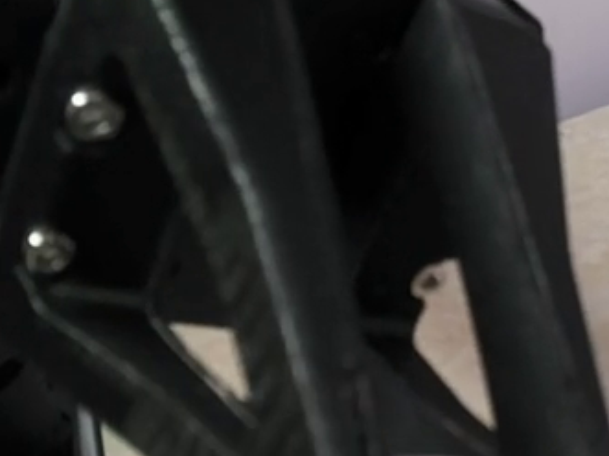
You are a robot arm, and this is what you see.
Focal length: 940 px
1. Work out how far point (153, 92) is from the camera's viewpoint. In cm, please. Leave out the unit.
10.1
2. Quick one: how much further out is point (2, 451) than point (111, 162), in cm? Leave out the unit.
42.9
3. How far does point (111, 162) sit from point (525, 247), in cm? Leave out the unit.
5.2
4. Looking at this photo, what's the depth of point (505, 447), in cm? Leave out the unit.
10.2
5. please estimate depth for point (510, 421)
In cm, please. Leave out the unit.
10.2
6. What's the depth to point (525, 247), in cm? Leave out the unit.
10.7
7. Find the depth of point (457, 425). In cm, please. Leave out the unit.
11.9
